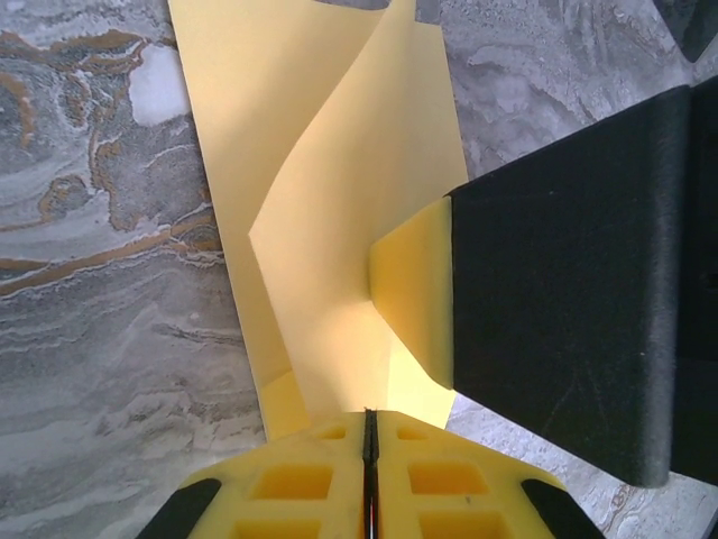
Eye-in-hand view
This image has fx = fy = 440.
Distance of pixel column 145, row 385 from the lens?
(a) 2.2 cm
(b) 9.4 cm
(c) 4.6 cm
b
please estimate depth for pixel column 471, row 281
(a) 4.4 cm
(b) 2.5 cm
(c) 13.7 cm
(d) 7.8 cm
d
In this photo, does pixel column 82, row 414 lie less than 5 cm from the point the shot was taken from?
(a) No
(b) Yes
a
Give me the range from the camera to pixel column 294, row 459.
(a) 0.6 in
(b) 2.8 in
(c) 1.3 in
b
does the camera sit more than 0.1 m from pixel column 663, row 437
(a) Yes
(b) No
b
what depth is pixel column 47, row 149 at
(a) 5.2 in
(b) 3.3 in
b
